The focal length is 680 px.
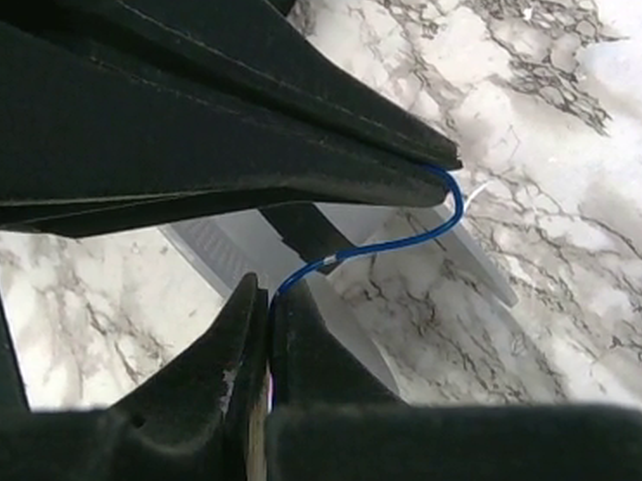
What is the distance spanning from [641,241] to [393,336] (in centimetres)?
12.8

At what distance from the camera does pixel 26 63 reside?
66mm

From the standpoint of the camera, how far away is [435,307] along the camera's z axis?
353 mm

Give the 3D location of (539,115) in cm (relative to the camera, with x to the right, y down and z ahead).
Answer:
(11.8, -6.8, 36.5)

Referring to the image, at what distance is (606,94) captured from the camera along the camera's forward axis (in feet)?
1.16

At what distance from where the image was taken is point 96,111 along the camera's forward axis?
0.243ft

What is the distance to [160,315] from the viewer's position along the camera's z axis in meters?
0.43

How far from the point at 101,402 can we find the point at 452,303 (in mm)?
226

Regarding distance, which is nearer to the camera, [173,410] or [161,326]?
[173,410]

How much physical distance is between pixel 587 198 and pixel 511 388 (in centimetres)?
10.1

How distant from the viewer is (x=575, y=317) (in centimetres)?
32.1

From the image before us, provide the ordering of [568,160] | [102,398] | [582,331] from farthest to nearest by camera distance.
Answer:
1. [102,398]
2. [568,160]
3. [582,331]

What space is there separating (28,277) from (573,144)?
380mm

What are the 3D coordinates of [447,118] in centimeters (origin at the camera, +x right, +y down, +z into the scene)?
(7.2, -7.0, 38.8)

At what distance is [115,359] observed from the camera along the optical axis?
1.413ft

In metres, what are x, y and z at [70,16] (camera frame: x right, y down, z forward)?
(-0.027, -0.024, 0.072)

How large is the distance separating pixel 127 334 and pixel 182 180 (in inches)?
14.58

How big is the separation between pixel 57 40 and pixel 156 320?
0.37 m

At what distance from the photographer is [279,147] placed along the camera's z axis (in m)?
0.10

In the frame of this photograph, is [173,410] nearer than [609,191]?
Yes

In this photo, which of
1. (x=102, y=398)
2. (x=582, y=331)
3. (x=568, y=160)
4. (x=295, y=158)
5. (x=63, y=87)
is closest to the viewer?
(x=63, y=87)

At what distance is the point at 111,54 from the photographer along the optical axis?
77mm

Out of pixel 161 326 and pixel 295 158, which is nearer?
pixel 295 158
